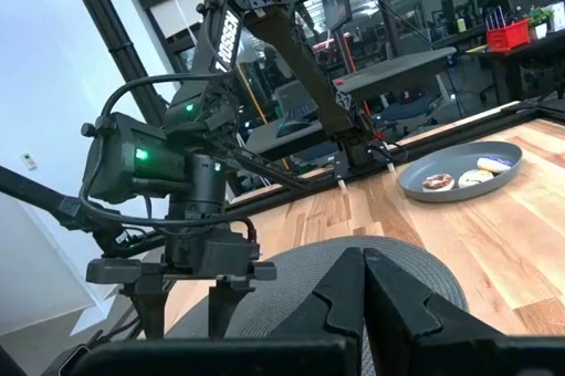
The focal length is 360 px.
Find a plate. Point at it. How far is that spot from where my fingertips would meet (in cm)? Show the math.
Where the fingertips would meet: at (365, 262), depth ≈ 10.9 cm
Plate: at (451, 160), depth ≈ 64.7 cm
Forward = object depth − fingertip depth = 64.7 − 10.9 = 53.8 cm
Right of the fingertips ≈ 20.7 cm
Down from the fingertips ≈ -9.2 cm
Straight-line distance = √(forward² + right² + down²) = √(53.8² + 20.7² + (-9.2)²) = 58.4 cm
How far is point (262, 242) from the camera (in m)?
0.619
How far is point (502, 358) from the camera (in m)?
0.035
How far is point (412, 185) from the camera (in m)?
0.606
